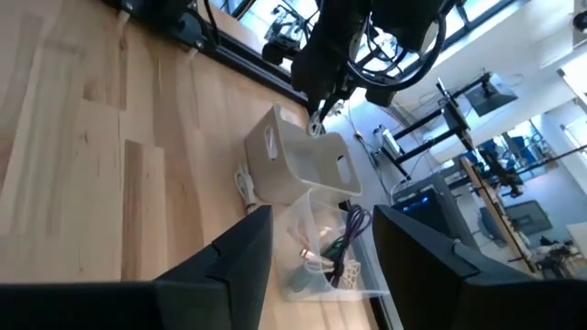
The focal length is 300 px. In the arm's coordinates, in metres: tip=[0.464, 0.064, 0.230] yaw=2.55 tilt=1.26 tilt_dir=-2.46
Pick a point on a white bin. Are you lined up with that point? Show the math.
White bin: at (308, 225)
Going straight down, the gripper lands: below the image
Error right in the image ≈ 0.159 m
Error up in the image ≈ 0.154 m
Image right, in the arm's axes = (cos(yaw), sin(yaw)) = (cos(2.55), sin(2.55)) = (-0.830, 0.558)
Image up, in the arm's axes = (-sin(yaw), cos(yaw)) = (-0.558, -0.830)
Move = error right · image right + error up · image up = 0.159 · (-0.830, 0.558) + 0.154 · (-0.558, -0.830) = (-0.218, -0.039) m
New position = tip + move = (0.464, 0.064) + (-0.218, -0.039) = (0.246, 0.025) m
Distance to move = √((-0.218)² + (-0.039)²) = 0.221 m
Lined up (within 0.02 m)? 0.221 ≥ 0.02, so no
